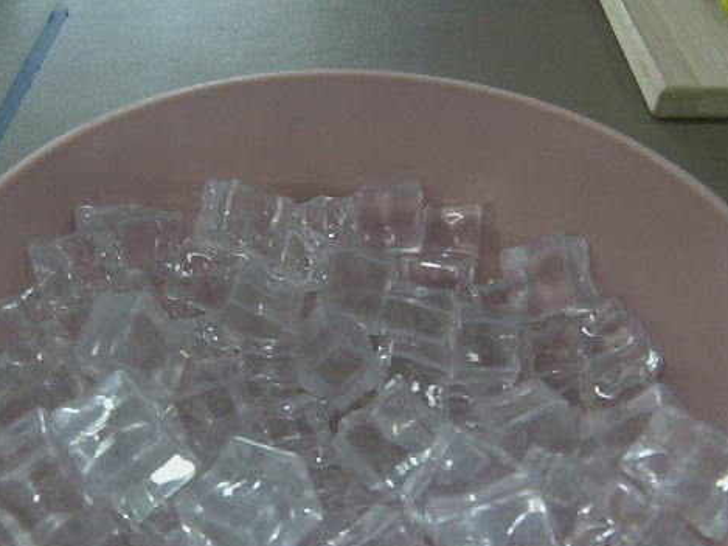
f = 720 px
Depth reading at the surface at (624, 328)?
Around 21 cm.
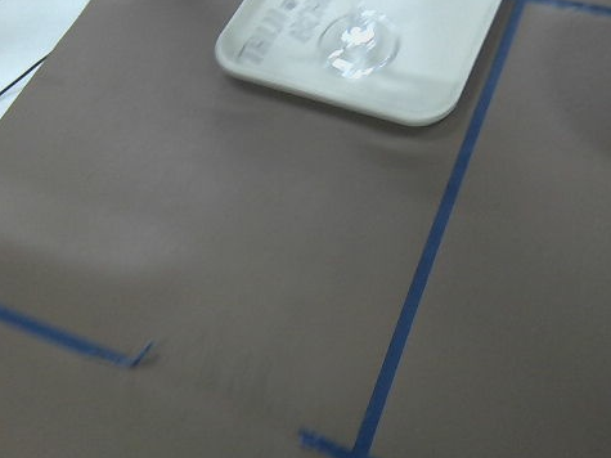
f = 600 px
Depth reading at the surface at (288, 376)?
Around 40 cm.
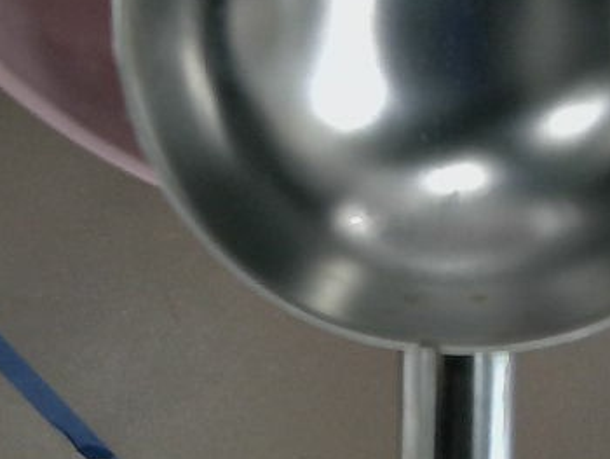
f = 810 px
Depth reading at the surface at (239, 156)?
Around 13 cm.
